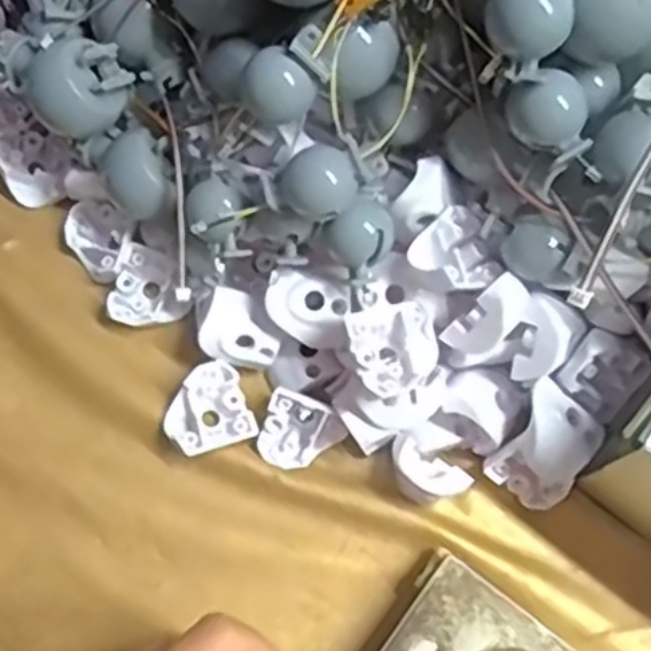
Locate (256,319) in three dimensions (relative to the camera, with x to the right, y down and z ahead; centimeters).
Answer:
(-2.6, -0.2, 33.7)

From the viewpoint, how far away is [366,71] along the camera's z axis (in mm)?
292

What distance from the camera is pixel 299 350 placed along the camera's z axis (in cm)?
34.7

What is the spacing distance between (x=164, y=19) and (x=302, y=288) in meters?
0.12

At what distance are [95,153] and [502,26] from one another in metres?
0.17

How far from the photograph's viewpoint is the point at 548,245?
302 mm

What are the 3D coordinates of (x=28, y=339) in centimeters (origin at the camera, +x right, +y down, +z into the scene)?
(-12.2, 0.6, 35.8)

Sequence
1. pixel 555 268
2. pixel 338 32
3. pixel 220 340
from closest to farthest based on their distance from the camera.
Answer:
pixel 338 32 → pixel 555 268 → pixel 220 340

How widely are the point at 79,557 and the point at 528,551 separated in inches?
6.63

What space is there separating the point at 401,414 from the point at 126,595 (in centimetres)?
12.2

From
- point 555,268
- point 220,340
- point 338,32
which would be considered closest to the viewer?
point 338,32

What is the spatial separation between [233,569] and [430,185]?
0.523 feet

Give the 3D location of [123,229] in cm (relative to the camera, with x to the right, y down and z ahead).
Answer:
(-8.4, -4.0, 36.3)

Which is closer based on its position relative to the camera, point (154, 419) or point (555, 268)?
point (555, 268)

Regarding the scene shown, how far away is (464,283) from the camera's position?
30.4 centimetres

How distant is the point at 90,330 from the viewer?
0.36 meters

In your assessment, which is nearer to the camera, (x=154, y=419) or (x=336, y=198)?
(x=336, y=198)

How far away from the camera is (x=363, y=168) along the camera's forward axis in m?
0.29

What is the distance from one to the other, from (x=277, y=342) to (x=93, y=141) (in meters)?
0.11

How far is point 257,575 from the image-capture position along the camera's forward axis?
13.12 inches

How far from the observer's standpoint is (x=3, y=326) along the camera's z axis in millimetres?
360

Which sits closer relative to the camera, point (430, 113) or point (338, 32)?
point (338, 32)

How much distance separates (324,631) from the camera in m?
0.33
